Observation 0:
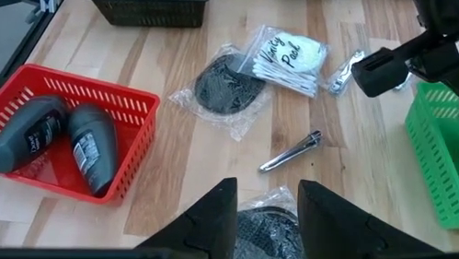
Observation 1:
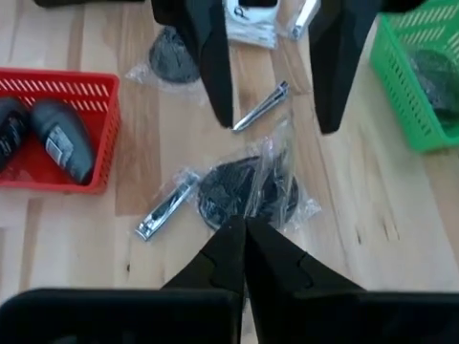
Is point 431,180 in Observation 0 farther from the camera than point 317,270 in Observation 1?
yes
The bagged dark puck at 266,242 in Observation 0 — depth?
about 264 mm
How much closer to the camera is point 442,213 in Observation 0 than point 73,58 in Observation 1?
85 mm
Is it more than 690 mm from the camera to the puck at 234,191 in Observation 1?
no
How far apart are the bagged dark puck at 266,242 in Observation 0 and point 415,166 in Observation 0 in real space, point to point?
about 184 mm
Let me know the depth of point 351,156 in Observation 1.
about 321 mm
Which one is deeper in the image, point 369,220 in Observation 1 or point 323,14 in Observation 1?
point 369,220 in Observation 1
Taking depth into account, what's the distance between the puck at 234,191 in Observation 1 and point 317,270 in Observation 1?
about 228 mm
